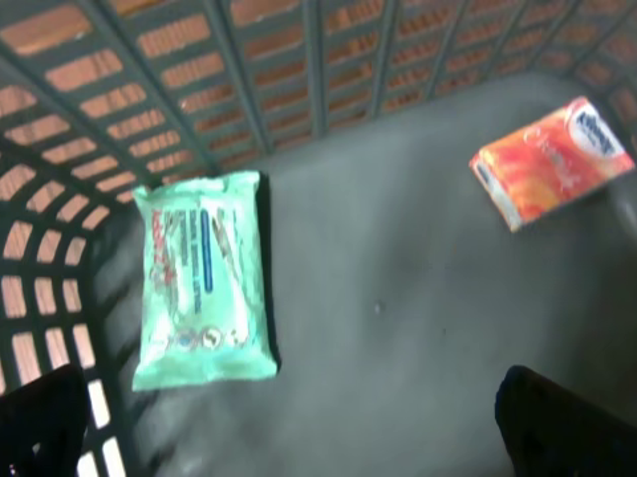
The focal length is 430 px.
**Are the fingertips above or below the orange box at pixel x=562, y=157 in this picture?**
Below

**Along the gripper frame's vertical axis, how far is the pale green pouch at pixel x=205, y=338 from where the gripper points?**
Down 0.094 m

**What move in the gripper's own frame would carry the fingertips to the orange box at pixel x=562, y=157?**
Right 0.158 m, up 0.006 m, forward 0.174 m

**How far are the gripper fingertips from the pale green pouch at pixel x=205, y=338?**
Roughly 0.171 m

